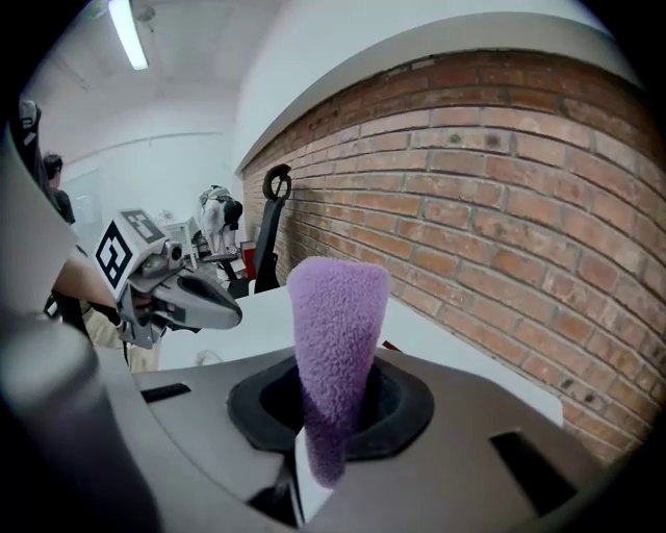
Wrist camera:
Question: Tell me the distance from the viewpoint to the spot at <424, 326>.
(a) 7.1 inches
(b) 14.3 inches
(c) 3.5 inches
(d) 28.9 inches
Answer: b

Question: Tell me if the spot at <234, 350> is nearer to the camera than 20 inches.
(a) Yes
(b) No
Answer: a

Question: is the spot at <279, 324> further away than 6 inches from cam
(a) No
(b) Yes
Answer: b

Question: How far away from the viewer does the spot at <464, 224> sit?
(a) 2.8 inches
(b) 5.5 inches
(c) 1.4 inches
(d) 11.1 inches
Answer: d

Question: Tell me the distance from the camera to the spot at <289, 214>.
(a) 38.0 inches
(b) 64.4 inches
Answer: a

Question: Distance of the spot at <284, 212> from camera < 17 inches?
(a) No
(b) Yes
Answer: a

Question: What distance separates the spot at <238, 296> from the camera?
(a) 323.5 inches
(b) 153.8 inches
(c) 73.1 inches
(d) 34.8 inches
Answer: d

